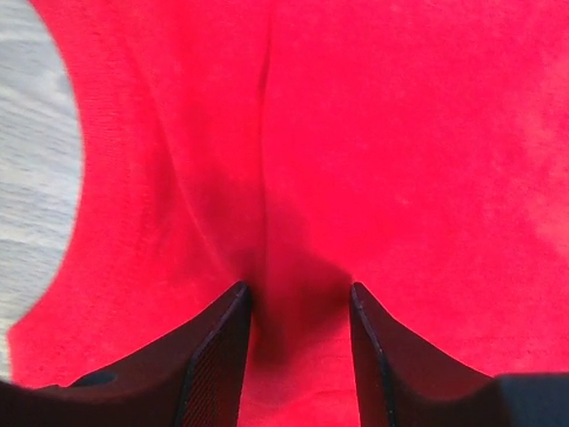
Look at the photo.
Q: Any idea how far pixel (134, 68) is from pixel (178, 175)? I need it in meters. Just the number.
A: 0.036
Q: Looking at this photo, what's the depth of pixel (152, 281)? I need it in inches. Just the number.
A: 6.6
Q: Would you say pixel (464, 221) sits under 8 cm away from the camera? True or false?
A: false
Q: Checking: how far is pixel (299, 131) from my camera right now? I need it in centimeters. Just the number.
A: 15.3
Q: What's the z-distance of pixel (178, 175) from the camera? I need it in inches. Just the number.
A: 6.2
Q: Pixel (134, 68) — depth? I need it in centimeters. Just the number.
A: 14.8
